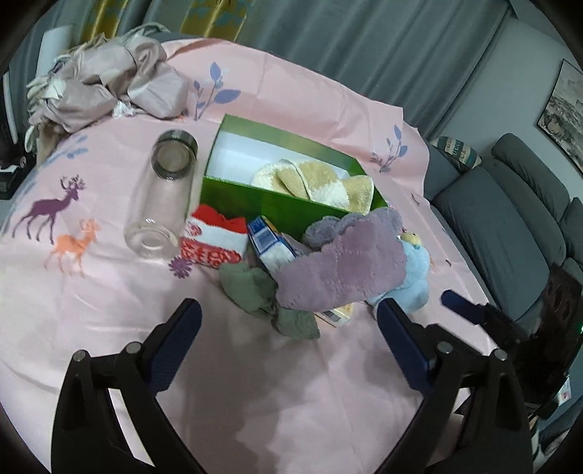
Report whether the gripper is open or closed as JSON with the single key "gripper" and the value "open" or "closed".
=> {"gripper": "open"}
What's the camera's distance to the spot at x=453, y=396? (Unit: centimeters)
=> 4 cm
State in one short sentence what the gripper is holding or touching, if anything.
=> The gripper is not holding anything.
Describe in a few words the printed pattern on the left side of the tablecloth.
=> purple and orange animal figures
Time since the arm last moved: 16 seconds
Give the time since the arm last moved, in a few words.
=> 16 seconds
